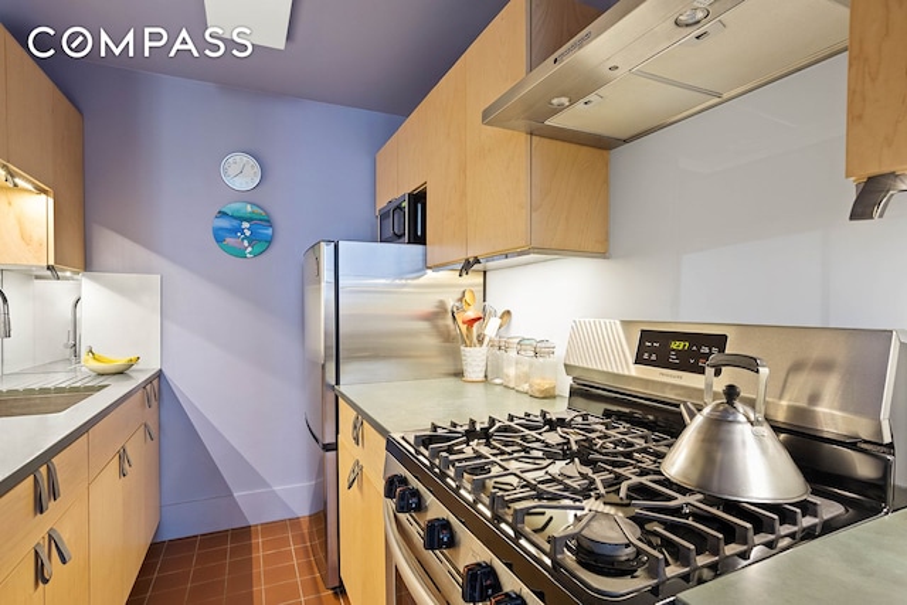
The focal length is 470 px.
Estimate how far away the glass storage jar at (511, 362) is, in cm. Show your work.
Edge pixels: (512, 336), (507, 387)
Real size ≈ 20.8 cm
Apparent size = sqrt((512 - 507)^2 + (387 - 336)^2) = 51 px
Depth = focal length * real size / apparent size = 470 * 20.8 / 51 = 191.7 cm
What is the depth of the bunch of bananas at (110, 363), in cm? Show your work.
Edge pixels: (82, 357), (133, 366)
Real size ≈ 24.2 cm
Apparent size = sqrt((133 - 82)^2 + (366 - 357)^2) = 52 px
Depth = focal length * real size / apparent size = 470 * 24.2 / 52 = 218.7 cm
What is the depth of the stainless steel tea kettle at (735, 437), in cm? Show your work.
Edge pixels: (736, 353), (736, 501)
Real size ≈ 23.5 cm
Apparent size = 501 - 353 = 148 px
Depth = focal length * real size / apparent size = 470 * 23.5 / 148 = 74.6 cm
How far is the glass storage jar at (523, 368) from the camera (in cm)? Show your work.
Edge pixels: (527, 338), (520, 391)
Real size ≈ 20.6 cm
Apparent size = sqrt((527 - 520)^2 + (391 - 338)^2) = 53 px
Depth = focal length * real size / apparent size = 470 * 20.6 / 53 = 182.7 cm
